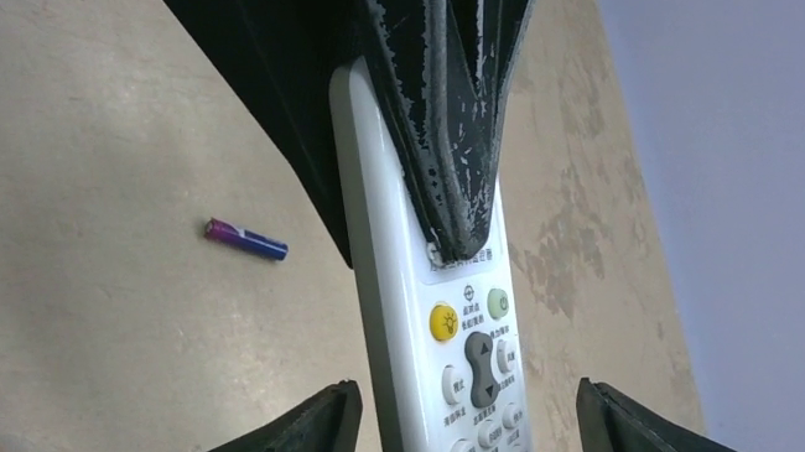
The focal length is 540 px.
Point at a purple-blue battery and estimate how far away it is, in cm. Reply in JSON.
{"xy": [244, 237], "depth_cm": 28.3}
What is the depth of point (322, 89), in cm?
11.6
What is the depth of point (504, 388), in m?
0.14
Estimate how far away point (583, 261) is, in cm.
56.5
